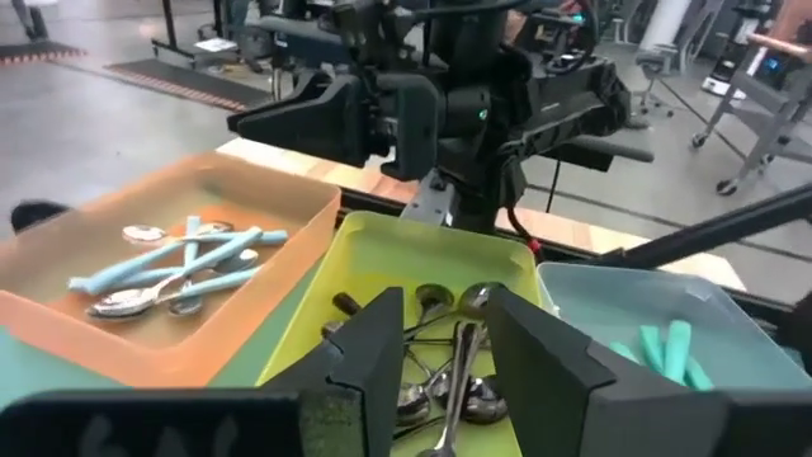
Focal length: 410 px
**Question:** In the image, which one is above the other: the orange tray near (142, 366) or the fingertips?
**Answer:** The fingertips

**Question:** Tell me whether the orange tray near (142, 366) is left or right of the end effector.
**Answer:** Left

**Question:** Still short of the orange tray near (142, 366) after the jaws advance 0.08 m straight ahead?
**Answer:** Yes

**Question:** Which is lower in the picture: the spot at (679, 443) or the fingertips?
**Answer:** The spot at (679, 443)

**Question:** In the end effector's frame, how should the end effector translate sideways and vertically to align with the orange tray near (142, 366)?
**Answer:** 0.183 m to the left, 0.115 m down

